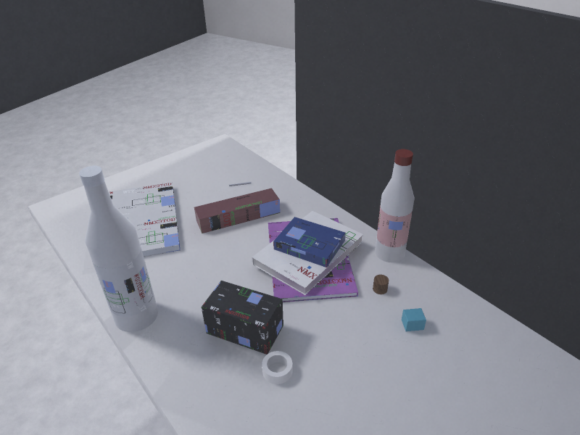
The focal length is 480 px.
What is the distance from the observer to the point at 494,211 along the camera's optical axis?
1.108m

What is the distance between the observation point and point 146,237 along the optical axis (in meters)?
0.996

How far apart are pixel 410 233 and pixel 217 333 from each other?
746 millimetres

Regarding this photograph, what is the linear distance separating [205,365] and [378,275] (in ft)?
1.145

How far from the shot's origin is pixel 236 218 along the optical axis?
1.042 m

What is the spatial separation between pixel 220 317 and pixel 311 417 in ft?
0.680

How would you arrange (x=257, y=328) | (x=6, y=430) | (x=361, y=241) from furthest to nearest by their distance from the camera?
(x=6, y=430) > (x=361, y=241) > (x=257, y=328)

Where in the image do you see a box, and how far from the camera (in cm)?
(309,241), 91.9 cm

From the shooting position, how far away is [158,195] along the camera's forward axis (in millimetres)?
1120

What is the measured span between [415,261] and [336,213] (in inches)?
8.56

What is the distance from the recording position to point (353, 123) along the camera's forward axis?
1.364 metres

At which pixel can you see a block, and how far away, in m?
[413, 320], 0.793 m

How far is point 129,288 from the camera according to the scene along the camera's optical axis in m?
0.762

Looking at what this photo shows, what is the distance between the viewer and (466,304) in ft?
2.805

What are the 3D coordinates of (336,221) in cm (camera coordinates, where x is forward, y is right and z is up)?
(103.6, 10.0, -0.9)

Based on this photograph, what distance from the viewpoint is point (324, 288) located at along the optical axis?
34.56 inches

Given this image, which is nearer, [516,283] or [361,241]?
[361,241]

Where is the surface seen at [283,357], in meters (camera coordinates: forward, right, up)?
(0.751, -0.011, -0.221)

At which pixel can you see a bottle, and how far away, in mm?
(117, 257), 719 mm

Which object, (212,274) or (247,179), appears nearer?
(212,274)
